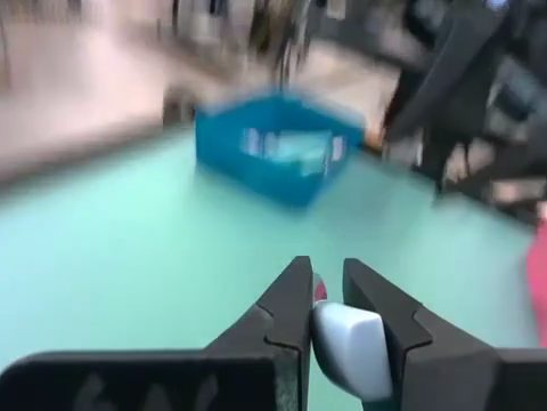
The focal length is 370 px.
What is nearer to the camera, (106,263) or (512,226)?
(106,263)

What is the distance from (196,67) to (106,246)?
3.616 meters

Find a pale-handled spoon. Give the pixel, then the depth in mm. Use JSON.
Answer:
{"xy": [350, 349], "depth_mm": 67}

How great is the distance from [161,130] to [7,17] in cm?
392.8

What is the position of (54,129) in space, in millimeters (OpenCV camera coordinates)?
(-1268, -438, 2200)

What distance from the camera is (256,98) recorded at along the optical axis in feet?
2.042

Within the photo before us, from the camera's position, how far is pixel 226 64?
3970 millimetres

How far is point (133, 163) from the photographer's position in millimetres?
494

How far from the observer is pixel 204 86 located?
331.4cm

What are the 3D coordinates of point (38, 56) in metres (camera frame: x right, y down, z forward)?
(-1.856, -1.174, 3.008)

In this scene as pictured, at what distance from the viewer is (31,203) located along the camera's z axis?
15.39 inches

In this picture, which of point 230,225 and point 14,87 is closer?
point 230,225

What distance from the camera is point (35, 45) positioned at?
125.67 inches

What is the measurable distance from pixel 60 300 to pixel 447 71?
0.322 m

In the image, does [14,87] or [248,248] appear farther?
[14,87]

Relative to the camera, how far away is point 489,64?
7.50 inches

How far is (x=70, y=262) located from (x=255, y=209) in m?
0.212

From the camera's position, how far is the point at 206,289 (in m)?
0.347
